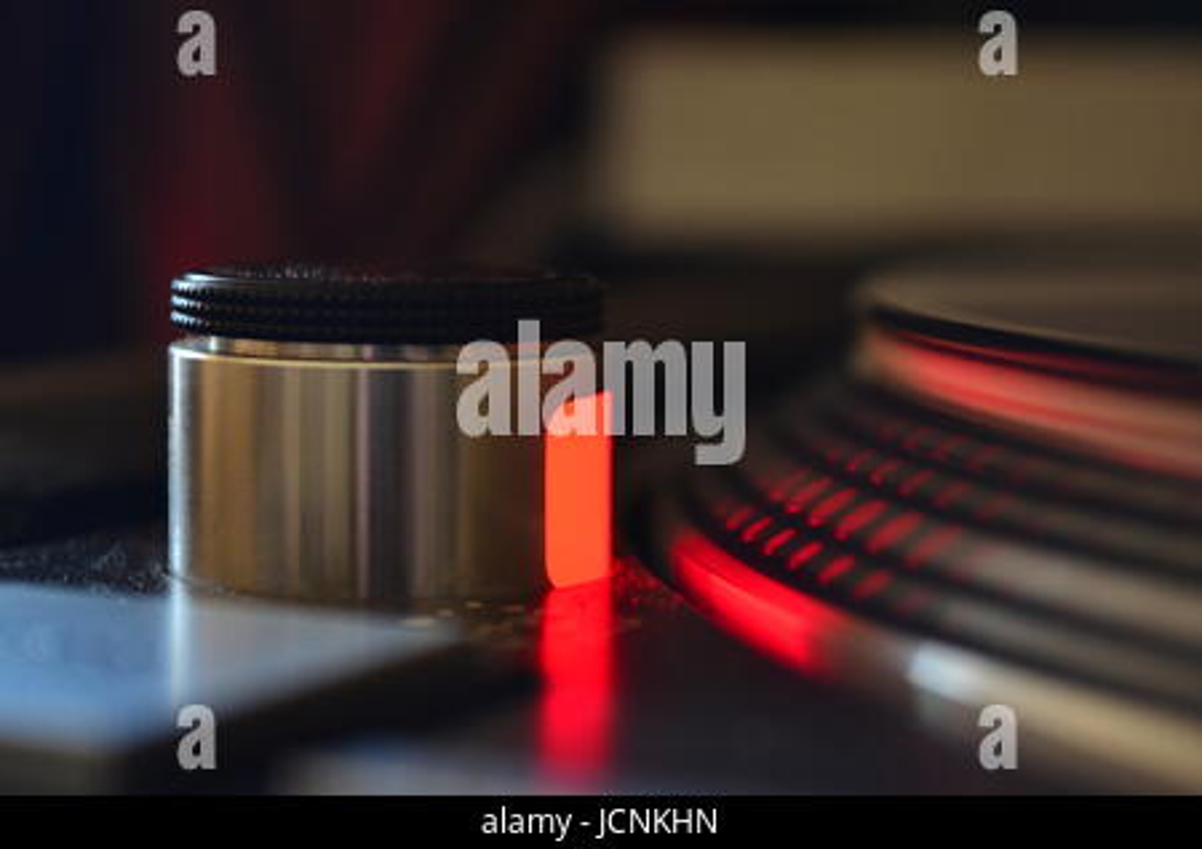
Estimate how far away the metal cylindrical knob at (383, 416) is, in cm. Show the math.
Endpoints: (167, 383), (594, 383)
Physical size ≈ 2.6 cm
Apparent size = 594 − 167 = 427 px
Focal length ≈ 3590 px
Depth = focal length × physical size ÷ apparent size = 3590 × 2.6 ÷ 427 = 21.9 cm
